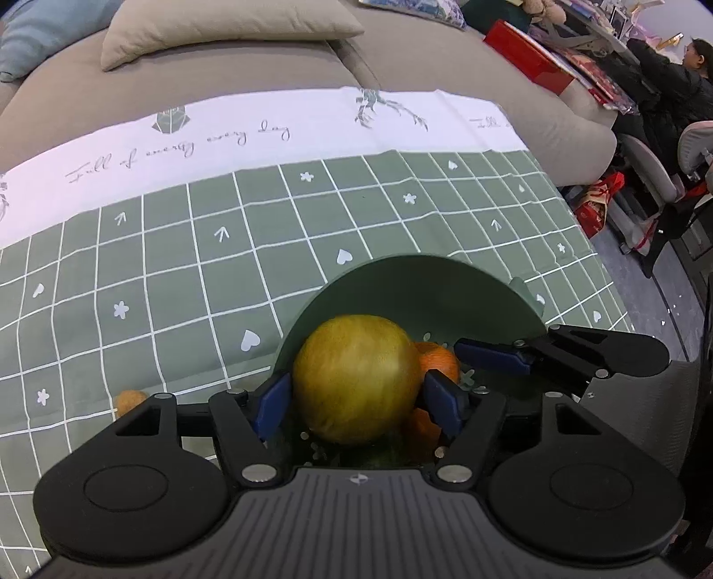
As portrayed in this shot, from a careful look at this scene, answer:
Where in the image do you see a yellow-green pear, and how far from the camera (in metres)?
(357, 379), 0.127 metres

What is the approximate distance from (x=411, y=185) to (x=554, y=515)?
34.4 centimetres

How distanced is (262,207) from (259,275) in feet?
0.235

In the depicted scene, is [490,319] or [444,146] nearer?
[490,319]

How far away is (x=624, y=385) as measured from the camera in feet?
0.389

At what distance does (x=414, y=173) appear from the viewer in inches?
13.96

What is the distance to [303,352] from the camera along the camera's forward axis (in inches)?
5.57

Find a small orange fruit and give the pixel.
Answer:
[129, 399]

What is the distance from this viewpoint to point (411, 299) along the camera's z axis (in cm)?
22.1

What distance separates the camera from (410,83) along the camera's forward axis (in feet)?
1.547

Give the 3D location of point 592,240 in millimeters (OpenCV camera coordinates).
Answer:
(957, -229, 1093)

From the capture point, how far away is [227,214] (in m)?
0.274

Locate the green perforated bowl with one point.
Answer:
(424, 285)

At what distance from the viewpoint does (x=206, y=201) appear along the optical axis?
276 mm

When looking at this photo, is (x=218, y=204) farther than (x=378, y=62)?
No

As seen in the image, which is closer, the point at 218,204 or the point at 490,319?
the point at 490,319

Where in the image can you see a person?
(678, 85)

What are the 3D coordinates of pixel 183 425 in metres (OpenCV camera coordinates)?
(-0.053, 0.039, 0.086)

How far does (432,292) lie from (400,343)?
9.0 cm

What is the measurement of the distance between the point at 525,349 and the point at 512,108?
0.639m

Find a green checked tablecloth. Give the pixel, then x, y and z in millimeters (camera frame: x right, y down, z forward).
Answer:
[178, 276], at (-142, -16, 237)

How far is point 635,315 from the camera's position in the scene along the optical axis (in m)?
1.000
